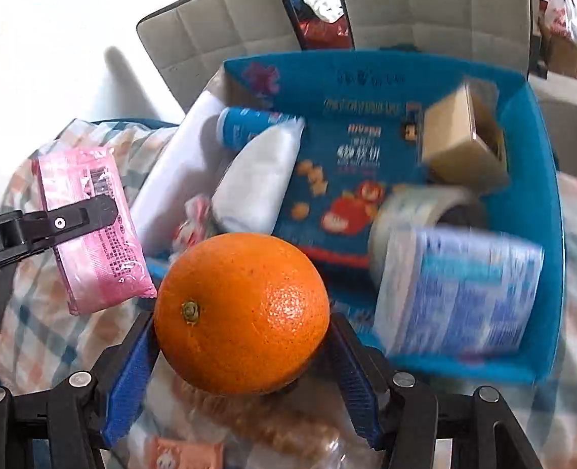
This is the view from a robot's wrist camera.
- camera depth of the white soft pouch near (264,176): 9.7 inches
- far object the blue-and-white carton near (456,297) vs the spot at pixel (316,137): the spot at pixel (316,137)
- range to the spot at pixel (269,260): 3.9 inches
